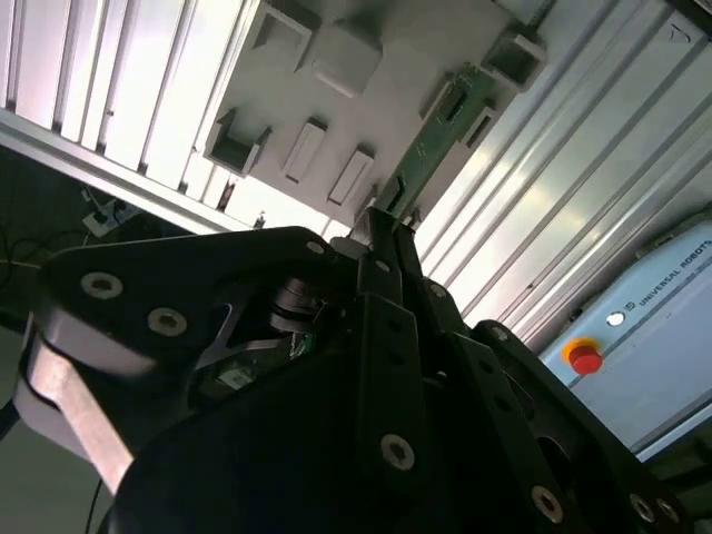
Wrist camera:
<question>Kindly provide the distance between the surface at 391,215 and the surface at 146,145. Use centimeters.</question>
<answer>32.8</answer>
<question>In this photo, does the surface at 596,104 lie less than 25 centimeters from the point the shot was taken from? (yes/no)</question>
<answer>no</answer>
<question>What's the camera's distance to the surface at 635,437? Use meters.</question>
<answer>0.535</answer>
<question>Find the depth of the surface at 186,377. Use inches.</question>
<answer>2.8</answer>
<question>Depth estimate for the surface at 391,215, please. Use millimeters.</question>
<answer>161</answer>
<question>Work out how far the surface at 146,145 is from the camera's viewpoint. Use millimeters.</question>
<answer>401</answer>
